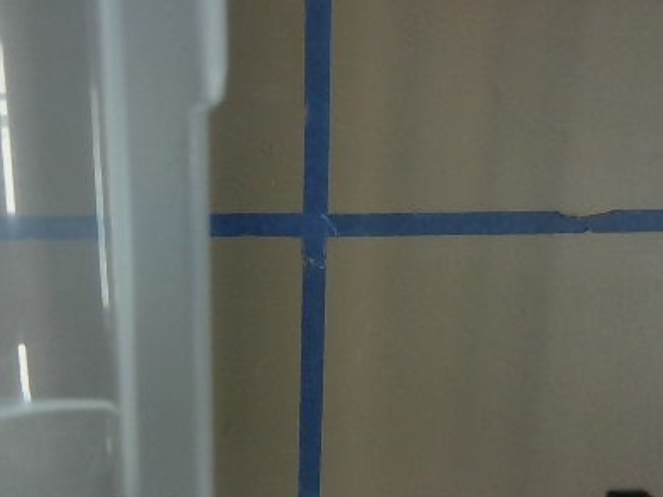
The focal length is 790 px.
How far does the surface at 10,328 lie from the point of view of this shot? 32.1 centimetres
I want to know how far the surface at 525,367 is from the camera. 35.6 centimetres
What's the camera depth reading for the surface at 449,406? 35.8 centimetres
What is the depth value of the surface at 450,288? 34.0 centimetres
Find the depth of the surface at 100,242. 31.4 centimetres
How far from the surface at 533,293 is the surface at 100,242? 18.4 centimetres
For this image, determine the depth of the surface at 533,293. 34.5 centimetres
